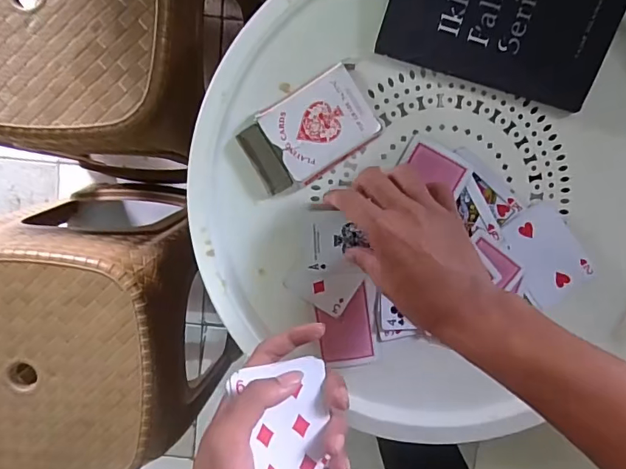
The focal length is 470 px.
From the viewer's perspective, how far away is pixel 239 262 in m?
0.438

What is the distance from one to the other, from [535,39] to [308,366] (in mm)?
329

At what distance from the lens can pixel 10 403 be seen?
1.662ft

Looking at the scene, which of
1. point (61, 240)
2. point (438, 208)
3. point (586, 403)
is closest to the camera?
point (586, 403)

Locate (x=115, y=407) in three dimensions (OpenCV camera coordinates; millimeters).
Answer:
(-214, 188, 512)

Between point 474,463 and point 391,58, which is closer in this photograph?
point 391,58

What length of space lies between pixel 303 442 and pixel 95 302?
0.935 ft

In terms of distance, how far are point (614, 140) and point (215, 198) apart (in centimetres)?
36.2

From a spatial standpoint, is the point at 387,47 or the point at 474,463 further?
the point at 474,463

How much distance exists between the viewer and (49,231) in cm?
56.2

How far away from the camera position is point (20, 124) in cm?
47.2

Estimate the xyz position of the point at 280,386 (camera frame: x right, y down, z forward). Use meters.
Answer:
(-0.021, 0.097, 0.301)

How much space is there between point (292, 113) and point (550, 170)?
240 mm

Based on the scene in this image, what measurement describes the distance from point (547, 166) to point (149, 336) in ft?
1.424

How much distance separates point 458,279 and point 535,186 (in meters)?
0.166

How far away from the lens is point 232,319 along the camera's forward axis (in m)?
0.435

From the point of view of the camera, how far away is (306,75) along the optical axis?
0.426 metres

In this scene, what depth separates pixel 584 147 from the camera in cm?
42.6

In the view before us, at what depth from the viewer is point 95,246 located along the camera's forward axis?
0.525m

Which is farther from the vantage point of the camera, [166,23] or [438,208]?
[166,23]

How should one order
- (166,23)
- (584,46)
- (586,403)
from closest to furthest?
(586,403) → (584,46) → (166,23)

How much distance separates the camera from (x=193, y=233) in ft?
1.378

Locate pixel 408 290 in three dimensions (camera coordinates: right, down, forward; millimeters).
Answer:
(69, 40, 340)
